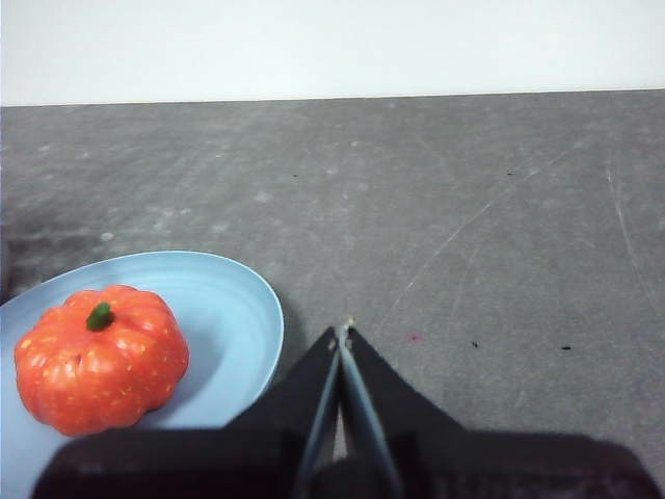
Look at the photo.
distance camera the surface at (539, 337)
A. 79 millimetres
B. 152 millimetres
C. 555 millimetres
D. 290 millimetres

D. 290 millimetres

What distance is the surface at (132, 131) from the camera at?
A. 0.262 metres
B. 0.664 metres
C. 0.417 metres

B. 0.664 metres

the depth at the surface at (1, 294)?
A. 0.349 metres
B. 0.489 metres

A. 0.349 metres

